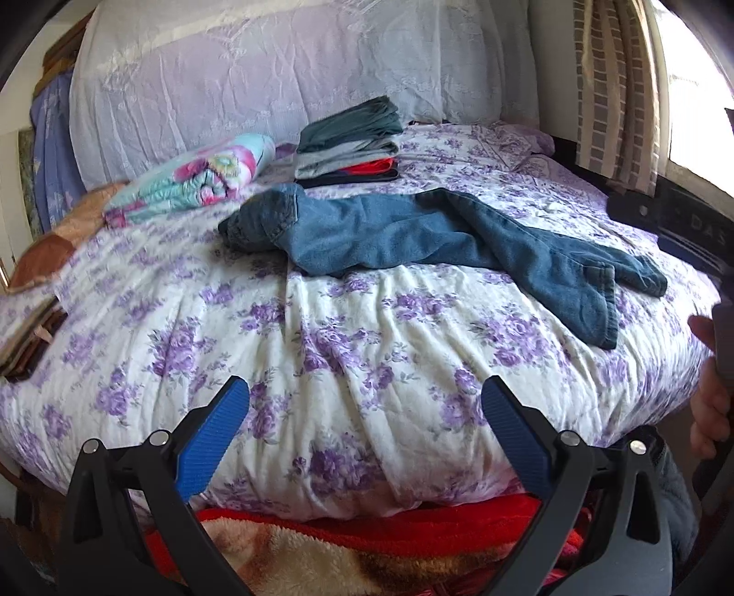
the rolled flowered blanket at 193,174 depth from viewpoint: 20 inches
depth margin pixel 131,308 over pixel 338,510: 3 inches
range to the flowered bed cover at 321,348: 8 inches
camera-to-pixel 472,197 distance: 12 inches
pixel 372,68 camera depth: 27 inches
